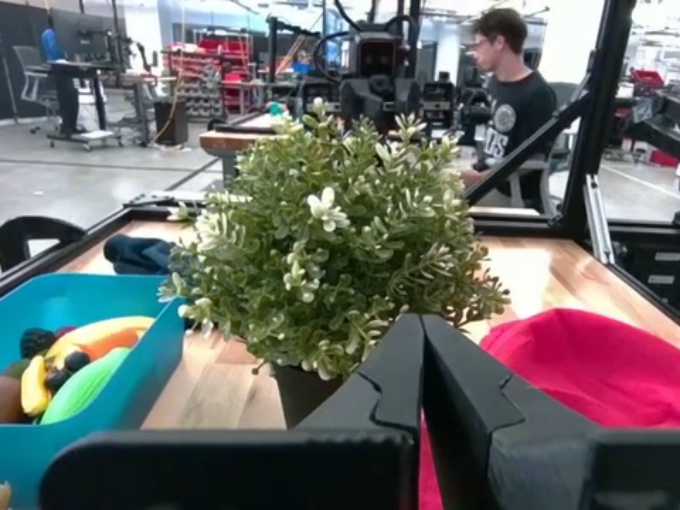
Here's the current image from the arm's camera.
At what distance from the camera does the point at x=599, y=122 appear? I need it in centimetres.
66.1 cm
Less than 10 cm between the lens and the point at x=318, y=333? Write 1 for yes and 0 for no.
0
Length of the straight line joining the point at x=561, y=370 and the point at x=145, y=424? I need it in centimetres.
33.4 cm
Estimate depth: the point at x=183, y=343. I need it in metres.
0.415 m
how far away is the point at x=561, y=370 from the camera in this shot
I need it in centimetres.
37.9 cm
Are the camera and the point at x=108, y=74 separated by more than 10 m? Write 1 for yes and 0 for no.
0
